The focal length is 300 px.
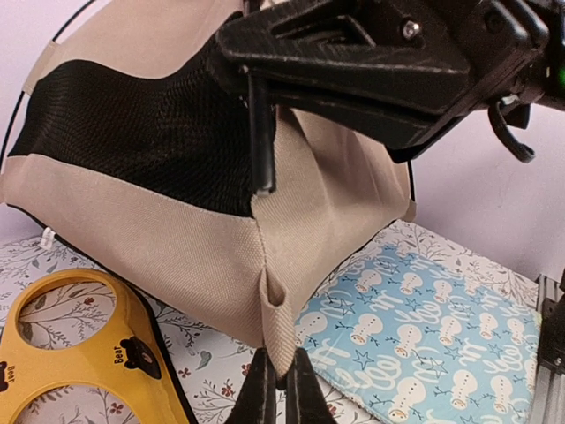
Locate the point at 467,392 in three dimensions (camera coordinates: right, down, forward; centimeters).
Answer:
(20.9, 20.6, 24.7)

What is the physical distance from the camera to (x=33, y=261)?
38.0 cm

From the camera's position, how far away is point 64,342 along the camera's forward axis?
0.880 ft

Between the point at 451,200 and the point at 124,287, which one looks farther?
the point at 451,200

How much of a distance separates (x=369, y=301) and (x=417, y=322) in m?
0.07

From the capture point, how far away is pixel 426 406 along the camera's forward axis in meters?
0.24

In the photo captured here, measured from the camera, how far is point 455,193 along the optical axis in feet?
2.05

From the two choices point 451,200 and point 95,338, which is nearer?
point 95,338

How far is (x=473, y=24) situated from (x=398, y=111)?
0.04 metres

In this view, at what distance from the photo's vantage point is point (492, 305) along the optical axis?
1.279 ft

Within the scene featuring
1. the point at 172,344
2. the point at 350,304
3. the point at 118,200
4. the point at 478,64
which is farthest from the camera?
the point at 350,304

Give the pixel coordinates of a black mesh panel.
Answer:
(132, 132)

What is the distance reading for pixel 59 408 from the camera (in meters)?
0.19

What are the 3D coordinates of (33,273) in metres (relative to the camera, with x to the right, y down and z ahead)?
(-0.385, 0.102, 0.355)

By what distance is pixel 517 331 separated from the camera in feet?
1.09

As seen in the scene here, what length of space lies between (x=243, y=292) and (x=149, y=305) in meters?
0.31

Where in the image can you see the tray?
(71,340)

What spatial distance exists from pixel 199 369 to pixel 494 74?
0.34 meters

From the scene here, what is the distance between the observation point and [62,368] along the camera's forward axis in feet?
0.65
